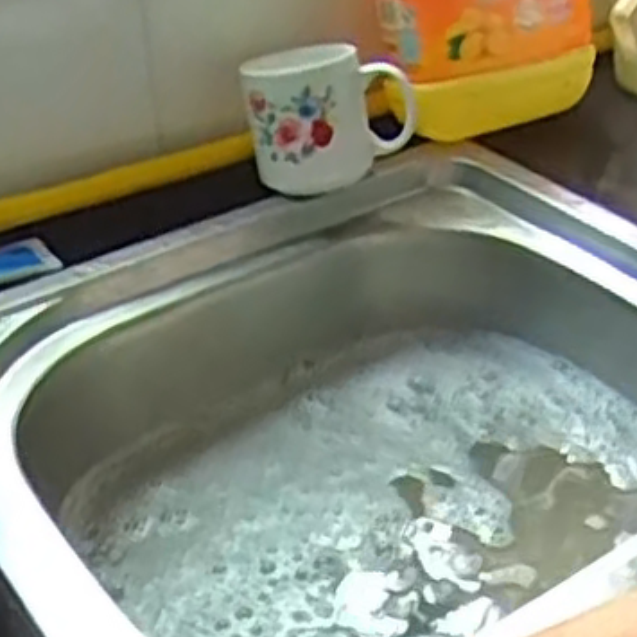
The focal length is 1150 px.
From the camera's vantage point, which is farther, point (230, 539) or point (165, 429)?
point (165, 429)

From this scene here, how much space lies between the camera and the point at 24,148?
0.769 meters

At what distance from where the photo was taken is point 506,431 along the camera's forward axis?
660 millimetres

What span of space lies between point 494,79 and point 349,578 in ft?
1.162

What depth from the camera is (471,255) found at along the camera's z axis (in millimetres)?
712

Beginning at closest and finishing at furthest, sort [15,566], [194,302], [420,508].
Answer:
[15,566] < [420,508] < [194,302]

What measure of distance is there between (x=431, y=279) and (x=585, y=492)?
0.183 m

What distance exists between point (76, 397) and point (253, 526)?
0.122 meters

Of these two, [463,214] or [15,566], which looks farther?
[463,214]

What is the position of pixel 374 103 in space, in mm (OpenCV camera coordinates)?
(39, -150, 799)

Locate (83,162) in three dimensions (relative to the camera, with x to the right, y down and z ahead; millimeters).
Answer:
(-149, -99, 736)

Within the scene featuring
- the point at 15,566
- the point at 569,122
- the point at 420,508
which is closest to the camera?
the point at 15,566

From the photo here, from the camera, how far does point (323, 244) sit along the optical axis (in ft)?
2.311

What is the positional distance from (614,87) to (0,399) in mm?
523

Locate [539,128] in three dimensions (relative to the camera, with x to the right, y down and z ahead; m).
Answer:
(0.152, -0.131, 0.785)

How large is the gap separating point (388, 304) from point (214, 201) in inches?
5.06

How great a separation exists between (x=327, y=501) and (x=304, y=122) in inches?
8.84

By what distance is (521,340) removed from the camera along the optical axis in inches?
28.13

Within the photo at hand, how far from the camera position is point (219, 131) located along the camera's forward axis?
2.391ft

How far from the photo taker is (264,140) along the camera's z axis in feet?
2.287

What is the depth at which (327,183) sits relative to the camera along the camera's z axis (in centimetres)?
71.0

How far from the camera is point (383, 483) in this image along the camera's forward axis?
620 mm

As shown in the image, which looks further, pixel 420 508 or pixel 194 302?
pixel 194 302
